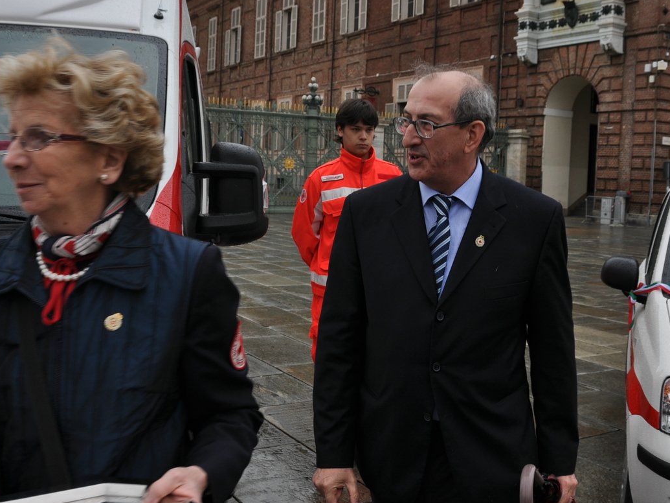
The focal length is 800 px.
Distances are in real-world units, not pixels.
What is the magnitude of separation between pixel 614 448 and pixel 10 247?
4.03m

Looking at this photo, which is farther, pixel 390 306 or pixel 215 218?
pixel 215 218

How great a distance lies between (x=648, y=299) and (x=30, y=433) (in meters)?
3.19

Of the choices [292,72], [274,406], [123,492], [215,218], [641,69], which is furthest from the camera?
[292,72]

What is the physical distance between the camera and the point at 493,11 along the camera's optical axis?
2630 cm

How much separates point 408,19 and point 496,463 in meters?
29.6

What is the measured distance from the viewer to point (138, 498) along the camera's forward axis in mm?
1525

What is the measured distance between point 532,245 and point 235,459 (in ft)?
3.44

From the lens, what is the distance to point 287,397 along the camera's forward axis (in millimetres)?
5654

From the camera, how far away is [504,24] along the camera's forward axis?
25905 millimetres

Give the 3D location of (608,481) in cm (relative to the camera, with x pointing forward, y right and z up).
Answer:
(424, 146, -123)

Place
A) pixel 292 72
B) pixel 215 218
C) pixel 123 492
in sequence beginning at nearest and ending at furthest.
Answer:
pixel 123 492, pixel 215 218, pixel 292 72

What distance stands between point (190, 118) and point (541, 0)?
22.7m

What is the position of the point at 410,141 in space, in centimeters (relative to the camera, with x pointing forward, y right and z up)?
(230, 22, 32)

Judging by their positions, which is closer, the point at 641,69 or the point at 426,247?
the point at 426,247

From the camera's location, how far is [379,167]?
468cm

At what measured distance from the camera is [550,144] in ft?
82.3

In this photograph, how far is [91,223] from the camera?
1.68 m

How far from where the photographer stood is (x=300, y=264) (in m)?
13.3

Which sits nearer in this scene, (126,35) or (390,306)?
(390,306)

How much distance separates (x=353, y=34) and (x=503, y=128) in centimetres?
1011

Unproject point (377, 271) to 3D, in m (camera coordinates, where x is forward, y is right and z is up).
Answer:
(2.26, 0.12, -0.06)

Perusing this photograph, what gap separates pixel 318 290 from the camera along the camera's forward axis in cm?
453
